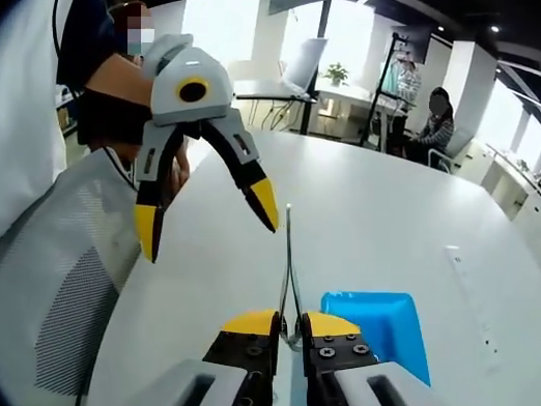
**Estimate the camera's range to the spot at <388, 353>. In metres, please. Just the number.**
0.196

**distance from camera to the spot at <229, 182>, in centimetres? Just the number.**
45.3

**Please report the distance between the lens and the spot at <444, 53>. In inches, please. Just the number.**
90.5

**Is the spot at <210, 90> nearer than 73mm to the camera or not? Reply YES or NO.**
NO

